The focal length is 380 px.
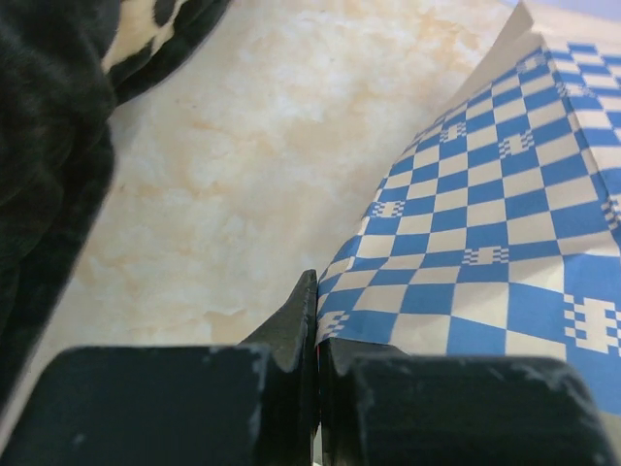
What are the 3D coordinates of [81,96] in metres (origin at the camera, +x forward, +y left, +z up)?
(0.205, 0.128, 0.075)

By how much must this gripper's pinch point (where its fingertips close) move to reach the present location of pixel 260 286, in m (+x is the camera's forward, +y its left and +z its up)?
(0.143, 0.043, -0.022)

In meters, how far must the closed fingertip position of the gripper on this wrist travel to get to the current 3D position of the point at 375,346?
0.070

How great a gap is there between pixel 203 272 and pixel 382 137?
0.669 ft

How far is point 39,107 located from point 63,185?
0.272 feet

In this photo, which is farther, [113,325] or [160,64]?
[160,64]

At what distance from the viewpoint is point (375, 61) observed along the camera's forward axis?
1.249ft

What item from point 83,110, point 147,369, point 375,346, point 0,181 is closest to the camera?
point 147,369

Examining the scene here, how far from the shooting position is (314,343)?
0.086 m

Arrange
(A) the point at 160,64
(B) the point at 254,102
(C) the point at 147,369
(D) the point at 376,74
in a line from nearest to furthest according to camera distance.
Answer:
(C) the point at 147,369, (A) the point at 160,64, (B) the point at 254,102, (D) the point at 376,74

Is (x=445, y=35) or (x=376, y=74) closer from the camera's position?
(x=376, y=74)

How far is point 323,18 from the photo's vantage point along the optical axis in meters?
0.380

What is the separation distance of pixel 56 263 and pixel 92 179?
63 millimetres

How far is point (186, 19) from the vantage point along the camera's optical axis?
30.3 cm

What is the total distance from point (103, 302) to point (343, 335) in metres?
0.236

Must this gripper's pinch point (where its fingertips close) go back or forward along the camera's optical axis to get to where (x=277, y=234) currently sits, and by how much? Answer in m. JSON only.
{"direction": "forward", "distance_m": 0.158}

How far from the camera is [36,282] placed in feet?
0.792

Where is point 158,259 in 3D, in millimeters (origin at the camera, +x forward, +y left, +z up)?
(280, 116, -19)

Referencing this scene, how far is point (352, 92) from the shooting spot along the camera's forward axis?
14.31 inches

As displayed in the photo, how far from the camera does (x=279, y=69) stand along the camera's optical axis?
13.82 inches

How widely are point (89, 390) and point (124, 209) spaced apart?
0.926 ft

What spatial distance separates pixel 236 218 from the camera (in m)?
0.302

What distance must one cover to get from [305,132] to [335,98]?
0.050 metres

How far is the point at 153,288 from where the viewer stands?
273mm

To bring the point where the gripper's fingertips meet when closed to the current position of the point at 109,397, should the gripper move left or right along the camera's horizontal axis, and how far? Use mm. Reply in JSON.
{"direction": "left", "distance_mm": 18}

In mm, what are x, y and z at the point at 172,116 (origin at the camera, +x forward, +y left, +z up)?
(313, 119, 97)

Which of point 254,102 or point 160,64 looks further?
point 254,102
